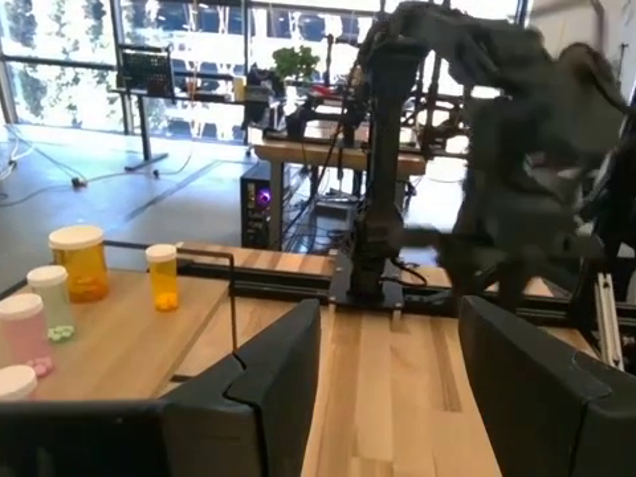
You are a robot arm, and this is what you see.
Prompt: To find the small pink bottle at x=20, y=316 in a copy of this photo flipped top-to-bottom, should you look on the right or left?
Response: left

Prompt: A hand reaching in from which edge of the photo is less likely to knock the white cap at x=8, y=384, right or left?
Response: right

